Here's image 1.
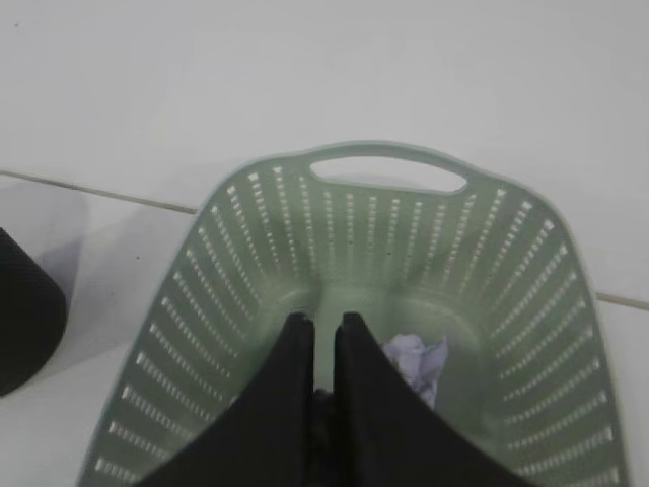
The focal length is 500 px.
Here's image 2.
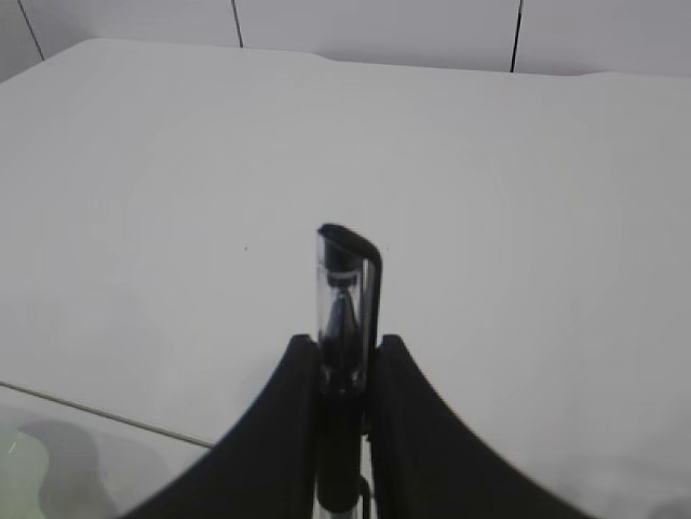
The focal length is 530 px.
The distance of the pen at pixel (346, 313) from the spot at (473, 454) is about 4.0 cm.
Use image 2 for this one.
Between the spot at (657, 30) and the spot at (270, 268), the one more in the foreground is the spot at (270, 268).
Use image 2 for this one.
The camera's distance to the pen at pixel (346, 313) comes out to 10.5 cm.
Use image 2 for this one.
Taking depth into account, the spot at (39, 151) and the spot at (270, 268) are 35.4 cm apart.
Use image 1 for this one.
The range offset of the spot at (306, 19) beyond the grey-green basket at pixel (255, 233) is 20.0 cm.
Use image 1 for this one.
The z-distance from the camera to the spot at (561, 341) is 19.0 cm.
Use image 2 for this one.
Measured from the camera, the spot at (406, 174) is 50.8 cm away.
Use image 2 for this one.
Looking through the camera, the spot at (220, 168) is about 54.0 cm away.
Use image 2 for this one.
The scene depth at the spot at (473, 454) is 7.3 cm.
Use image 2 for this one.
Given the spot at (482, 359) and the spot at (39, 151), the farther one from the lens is the spot at (39, 151).
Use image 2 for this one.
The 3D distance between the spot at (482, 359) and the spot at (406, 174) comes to 22.3 cm.
